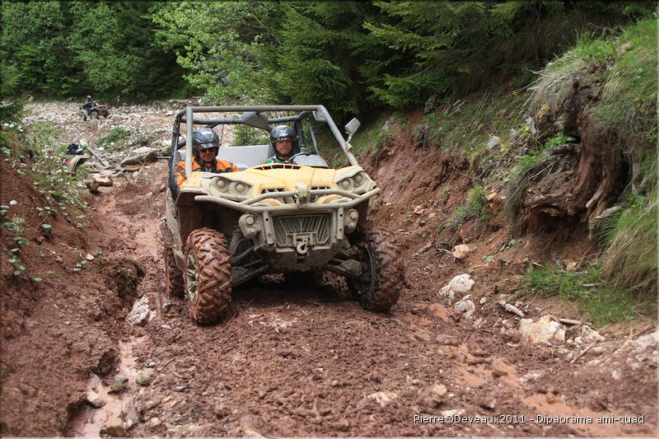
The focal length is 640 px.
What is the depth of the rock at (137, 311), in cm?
678.9
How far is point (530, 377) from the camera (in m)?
4.67
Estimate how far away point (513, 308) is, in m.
5.83
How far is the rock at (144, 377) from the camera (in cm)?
500.8
